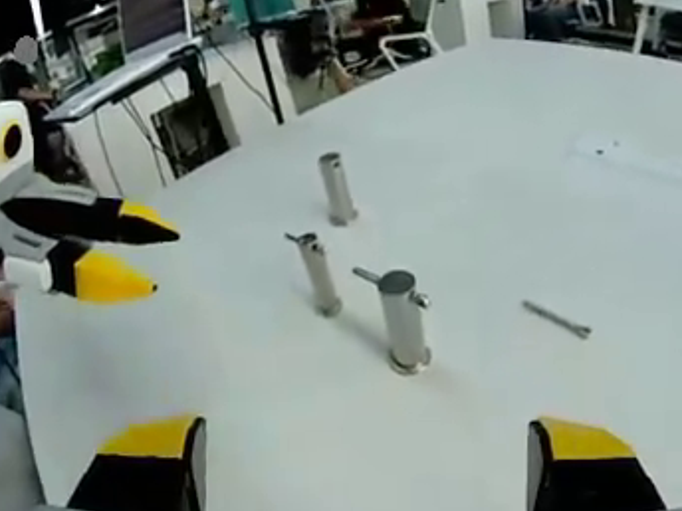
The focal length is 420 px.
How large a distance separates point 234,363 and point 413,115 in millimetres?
447

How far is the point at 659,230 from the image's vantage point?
0.908 ft

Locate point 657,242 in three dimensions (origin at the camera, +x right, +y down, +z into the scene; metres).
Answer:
(0.253, -0.008, 0.268)

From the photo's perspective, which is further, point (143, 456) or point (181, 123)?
point (181, 123)

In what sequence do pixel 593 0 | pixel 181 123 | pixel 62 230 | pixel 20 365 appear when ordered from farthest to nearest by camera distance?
pixel 593 0
pixel 181 123
pixel 20 365
pixel 62 230

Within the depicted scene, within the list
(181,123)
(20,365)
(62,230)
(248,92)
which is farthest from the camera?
(181,123)

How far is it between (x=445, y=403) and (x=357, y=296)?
0.11 m

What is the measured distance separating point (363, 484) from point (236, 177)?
43.3 centimetres

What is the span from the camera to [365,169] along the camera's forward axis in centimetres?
47.0

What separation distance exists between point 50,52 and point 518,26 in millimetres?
5013

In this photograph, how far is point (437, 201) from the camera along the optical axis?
1.262 feet

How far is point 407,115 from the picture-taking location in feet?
1.92

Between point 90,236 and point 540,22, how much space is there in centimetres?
417.7

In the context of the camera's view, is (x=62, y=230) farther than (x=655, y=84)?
No

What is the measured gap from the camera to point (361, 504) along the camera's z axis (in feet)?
0.60

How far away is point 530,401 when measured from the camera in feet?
0.67

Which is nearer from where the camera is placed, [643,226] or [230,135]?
[643,226]

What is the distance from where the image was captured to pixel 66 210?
245mm

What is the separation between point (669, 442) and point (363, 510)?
0.16m

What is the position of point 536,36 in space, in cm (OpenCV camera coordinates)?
(183.8, -204.5, 326.1)

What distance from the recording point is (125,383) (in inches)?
10.94

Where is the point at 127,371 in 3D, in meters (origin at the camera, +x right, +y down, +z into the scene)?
(-0.165, 0.091, 0.289)

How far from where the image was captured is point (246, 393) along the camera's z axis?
25.4 cm
